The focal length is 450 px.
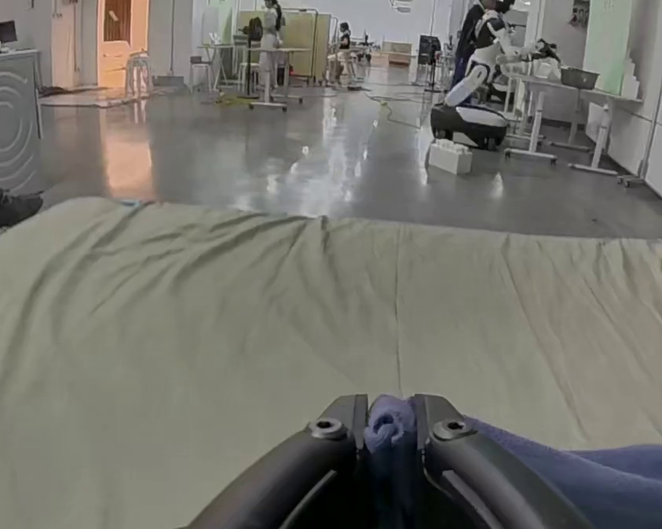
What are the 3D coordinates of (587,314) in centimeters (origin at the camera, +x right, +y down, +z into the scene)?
(43.9, 9.8, 69.1)

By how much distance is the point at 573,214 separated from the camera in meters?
2.498

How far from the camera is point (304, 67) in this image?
6534 mm

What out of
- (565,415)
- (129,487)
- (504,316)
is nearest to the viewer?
(129,487)

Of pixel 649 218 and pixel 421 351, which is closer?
pixel 421 351

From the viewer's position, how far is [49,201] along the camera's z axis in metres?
2.284

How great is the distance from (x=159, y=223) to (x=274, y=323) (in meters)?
0.463

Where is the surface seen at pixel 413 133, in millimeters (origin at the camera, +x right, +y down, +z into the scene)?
(823, -1326, 4324)

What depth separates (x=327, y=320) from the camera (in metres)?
0.684

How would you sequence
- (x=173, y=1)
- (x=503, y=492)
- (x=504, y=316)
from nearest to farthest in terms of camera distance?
(x=503, y=492), (x=504, y=316), (x=173, y=1)

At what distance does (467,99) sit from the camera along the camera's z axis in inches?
150.95

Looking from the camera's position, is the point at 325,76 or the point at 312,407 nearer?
the point at 312,407

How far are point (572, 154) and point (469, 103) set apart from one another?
3.870 feet

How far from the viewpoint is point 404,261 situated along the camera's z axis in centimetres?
86.0

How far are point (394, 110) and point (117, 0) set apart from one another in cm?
501.2

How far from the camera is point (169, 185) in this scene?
2783 mm

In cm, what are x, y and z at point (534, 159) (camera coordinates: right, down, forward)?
(183.9, -93.0, 368.7)

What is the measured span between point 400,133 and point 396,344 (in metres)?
3.990

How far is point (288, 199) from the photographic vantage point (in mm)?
2623

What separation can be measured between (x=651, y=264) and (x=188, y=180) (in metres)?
2.723

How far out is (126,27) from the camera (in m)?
6.191

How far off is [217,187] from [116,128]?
2231mm

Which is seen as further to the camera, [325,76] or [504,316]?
[325,76]
